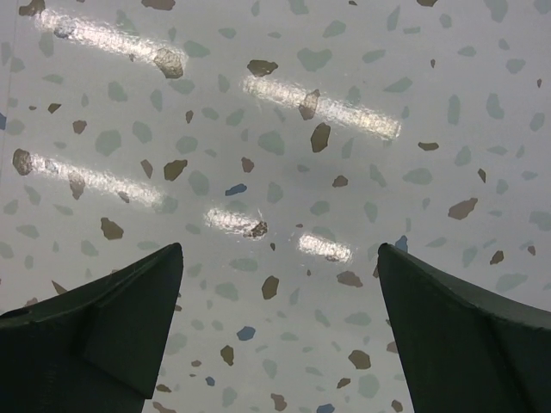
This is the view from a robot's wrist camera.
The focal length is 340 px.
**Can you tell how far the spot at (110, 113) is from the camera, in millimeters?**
About 233 millimeters from the camera.

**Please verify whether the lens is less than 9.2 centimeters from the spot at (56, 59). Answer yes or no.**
no

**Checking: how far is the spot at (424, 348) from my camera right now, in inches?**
The spot at (424, 348) sits about 4.0 inches away.

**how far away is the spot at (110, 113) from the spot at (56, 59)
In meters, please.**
0.048 meters or so.

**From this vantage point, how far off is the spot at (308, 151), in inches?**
Estimated at 9.3 inches.

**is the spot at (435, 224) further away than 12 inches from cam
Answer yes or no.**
no

